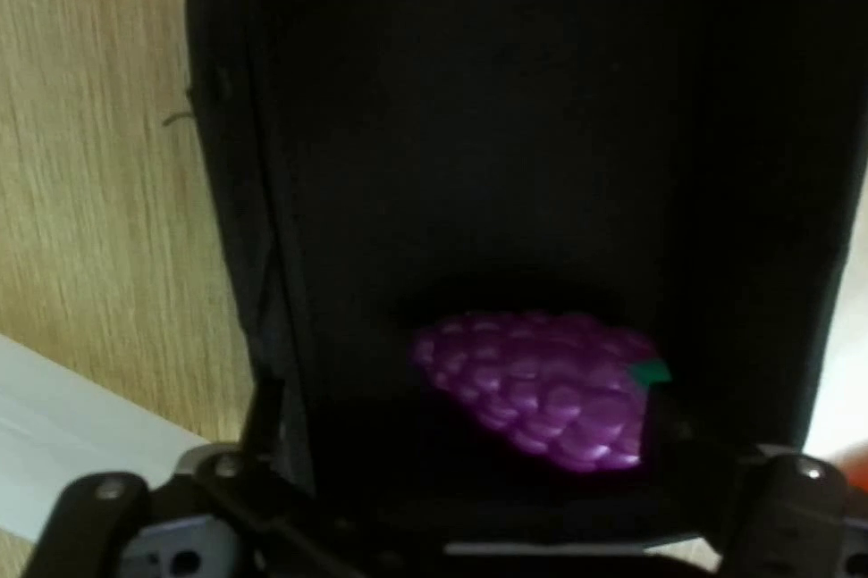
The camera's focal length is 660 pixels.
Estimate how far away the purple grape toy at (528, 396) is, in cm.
19.9
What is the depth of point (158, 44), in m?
0.185
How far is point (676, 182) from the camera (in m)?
0.206
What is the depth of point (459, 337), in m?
0.198
